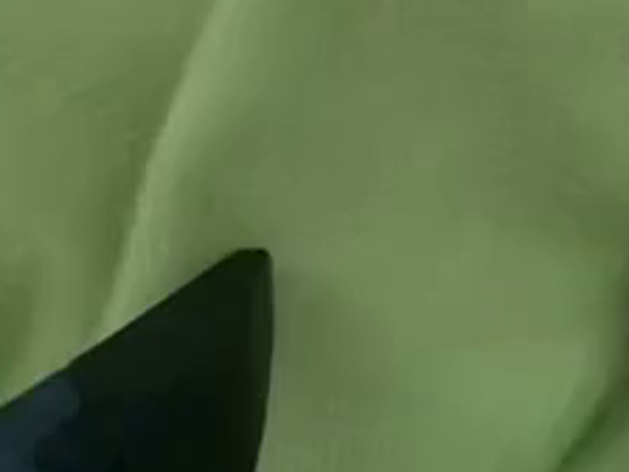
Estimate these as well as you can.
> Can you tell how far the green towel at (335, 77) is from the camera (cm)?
11.6 centimeters.
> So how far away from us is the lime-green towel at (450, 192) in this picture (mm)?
Close to 117 millimeters.
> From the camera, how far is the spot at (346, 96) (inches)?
Somewhere near 4.6 inches.
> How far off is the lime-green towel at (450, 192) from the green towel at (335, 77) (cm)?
About 2.1 centimeters apart.
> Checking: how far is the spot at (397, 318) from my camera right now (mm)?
Close to 120 millimeters.
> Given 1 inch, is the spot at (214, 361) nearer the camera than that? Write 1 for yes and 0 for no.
0
